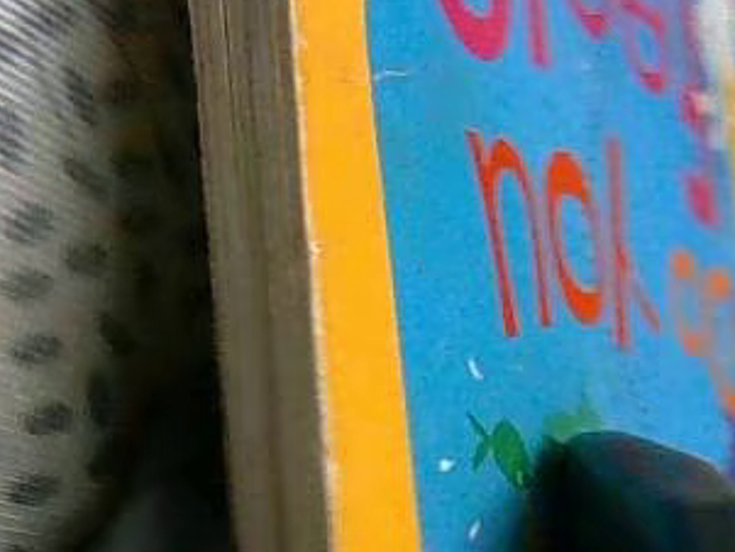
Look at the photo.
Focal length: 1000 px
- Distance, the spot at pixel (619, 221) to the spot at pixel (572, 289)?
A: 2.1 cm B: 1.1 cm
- A: 2.1 cm
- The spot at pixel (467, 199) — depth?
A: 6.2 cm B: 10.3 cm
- B: 10.3 cm
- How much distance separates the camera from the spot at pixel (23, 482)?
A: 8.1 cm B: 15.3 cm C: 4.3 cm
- A: 8.1 cm
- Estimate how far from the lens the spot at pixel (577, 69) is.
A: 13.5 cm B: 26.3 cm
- A: 13.5 cm
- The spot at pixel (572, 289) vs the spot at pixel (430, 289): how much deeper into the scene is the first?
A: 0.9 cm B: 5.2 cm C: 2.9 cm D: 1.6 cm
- C: 2.9 cm
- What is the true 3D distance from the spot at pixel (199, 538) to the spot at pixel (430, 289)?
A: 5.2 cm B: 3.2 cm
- B: 3.2 cm
